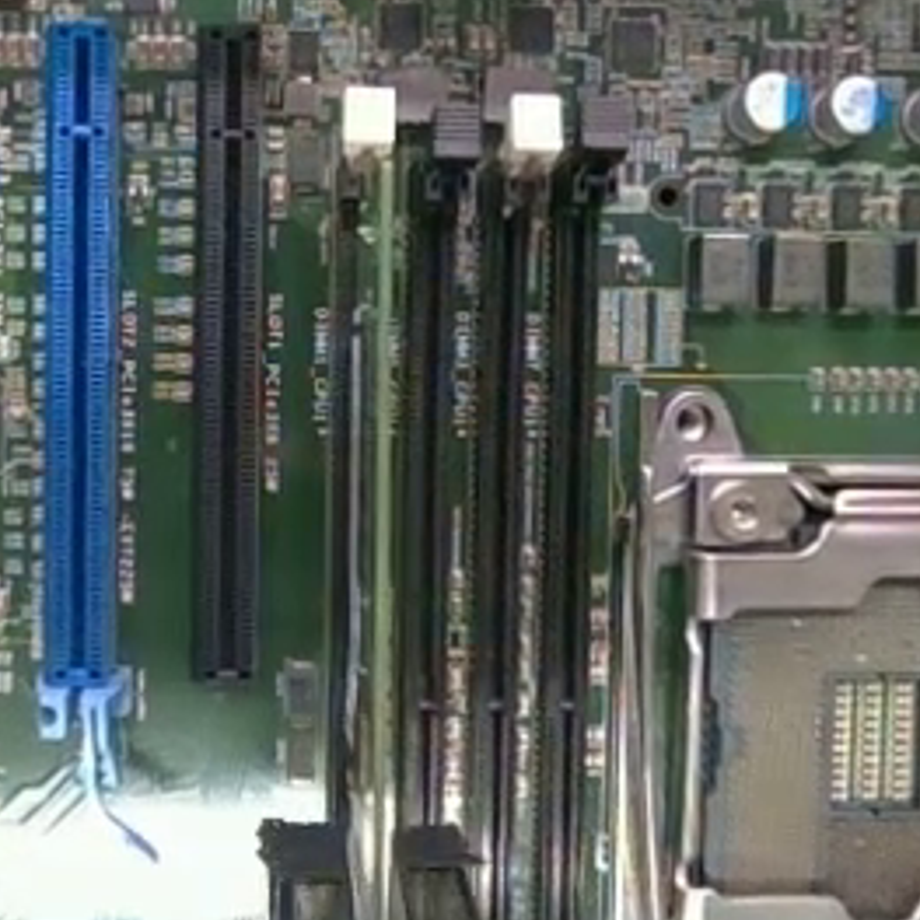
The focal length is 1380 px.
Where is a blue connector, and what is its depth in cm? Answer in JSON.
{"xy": [82, 683], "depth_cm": 19.1}
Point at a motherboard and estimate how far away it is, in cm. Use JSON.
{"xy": [26, 316], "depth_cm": 19.6}
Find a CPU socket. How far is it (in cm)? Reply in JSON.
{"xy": [914, 820], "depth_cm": 20.3}
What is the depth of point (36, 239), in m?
0.20
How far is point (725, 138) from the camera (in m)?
0.20
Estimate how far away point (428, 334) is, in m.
0.20
